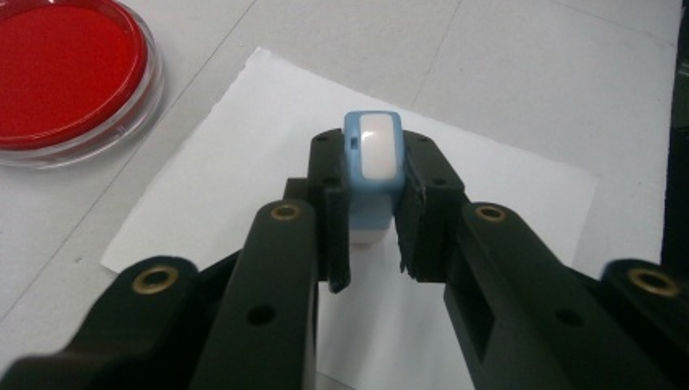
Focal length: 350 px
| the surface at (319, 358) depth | 112 millimeters. |
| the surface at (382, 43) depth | 165 millimeters. |
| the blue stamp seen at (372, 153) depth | 100 millimeters. |
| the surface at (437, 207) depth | 84 millimeters. |
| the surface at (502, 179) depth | 140 millimeters. |
